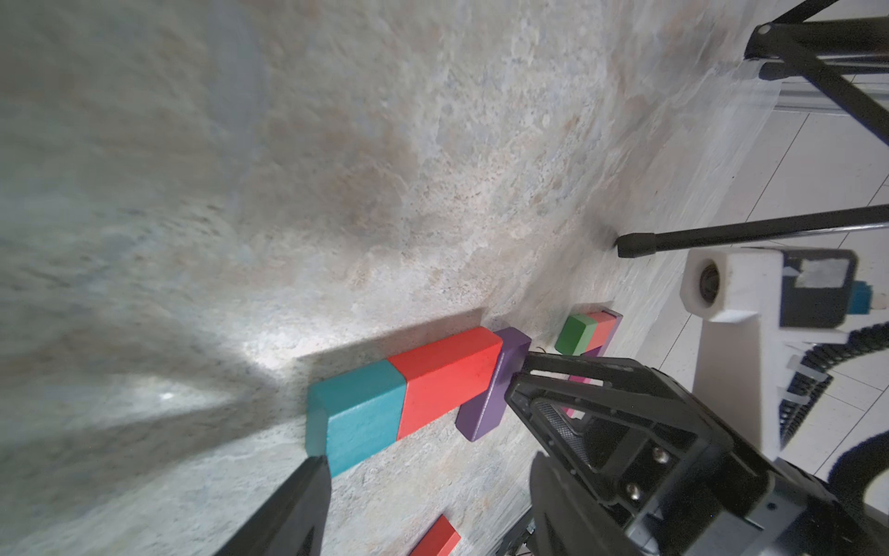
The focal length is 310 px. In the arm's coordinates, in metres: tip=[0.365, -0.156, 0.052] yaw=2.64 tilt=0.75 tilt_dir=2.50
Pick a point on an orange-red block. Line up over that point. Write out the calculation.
Orange-red block: at (446, 369)
Where the gripper would land: (387, 417)
Offset right in the picture ≈ 0.029 m
Offset up in the picture ≈ 0.002 m
Picture right, in the arm's axes = (cos(yaw), sin(yaw)) = (cos(2.64), sin(2.64)) = (-0.877, 0.481)
Picture up, in the arm's axes = (-sin(yaw), cos(yaw)) = (-0.481, -0.877)
Move = offset right * picture right + offset up * picture up = 0.029 * (-0.877, 0.481) + 0.002 * (-0.481, -0.877) = (-0.026, 0.012) m
Goal = tip + move = (0.365, -0.156) + (-0.026, 0.012) = (0.339, -0.144) m
Length of the move = sqrt((-0.026)^2 + 0.012^2) = 0.029 m
Lined up before moving (within 0.02 m)? 0.029 >= 0.02, so no
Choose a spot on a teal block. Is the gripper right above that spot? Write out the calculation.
Teal block: at (353, 415)
Where the gripper would land: (387, 417)
Offset right in the picture ≈ -0.012 m
Offset up in the picture ≈ 0.011 m
Picture right, in the arm's axes = (cos(yaw), sin(yaw)) = (cos(2.64), sin(2.64)) = (-0.877, 0.481)
Picture up, in the arm's axes = (-sin(yaw), cos(yaw)) = (-0.481, -0.877)
Move = offset right * picture right + offset up * picture up = -0.012 * (-0.877, 0.481) + 0.011 * (-0.481, -0.877) = (0.005, -0.015) m
Goal = tip + move = (0.365, -0.156) + (0.005, -0.015) = (0.370, -0.171) m
Length of the move = sqrt(0.005^2 + (-0.015)^2) = 0.016 m
Lined up (within 0.02 m)? 0.016 < 0.02, so yes
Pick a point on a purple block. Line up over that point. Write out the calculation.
Purple block: at (479, 413)
Where the gripper would land: (387, 417)
Offset right in the picture ≈ 0.057 m
Offset up in the picture ≈ -0.051 m
Picture right, in the arm's axes = (cos(yaw), sin(yaw)) = (cos(2.64), sin(2.64)) = (-0.877, 0.481)
Picture up, in the arm's axes = (-sin(yaw), cos(yaw)) = (-0.481, -0.877)
Move = offset right * picture right + offset up * picture up = 0.057 * (-0.877, 0.481) + (-0.051) * (-0.481, -0.877) = (-0.025, 0.072) m
Goal = tip + move = (0.365, -0.156) + (-0.025, 0.072) = (0.340, -0.084) m
Length of the move = sqrt((-0.025)^2 + 0.072^2) = 0.076 m
Lined up before moving (within 0.02 m)? 0.076 >= 0.02, so no
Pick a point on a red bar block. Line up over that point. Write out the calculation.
Red bar block: at (440, 531)
Where the gripper would land: (387, 417)
Offset right in the picture ≈ 0.040 m
Offset up in the picture ≈ -0.171 m
Picture right, in the arm's axes = (cos(yaw), sin(yaw)) = (cos(2.64), sin(2.64)) = (-0.877, 0.481)
Picture up, in the arm's axes = (-sin(yaw), cos(yaw)) = (-0.481, -0.877)
Move = offset right * picture right + offset up * picture up = 0.040 * (-0.877, 0.481) + (-0.171) * (-0.481, -0.877) = (0.047, 0.169) m
Goal = tip + move = (0.365, -0.156) + (0.047, 0.169) = (0.412, 0.013) m
Length of the move = sqrt(0.047^2 + 0.169^2) = 0.175 m
Lined up before moving (within 0.02 m)? 0.175 >= 0.02, so no
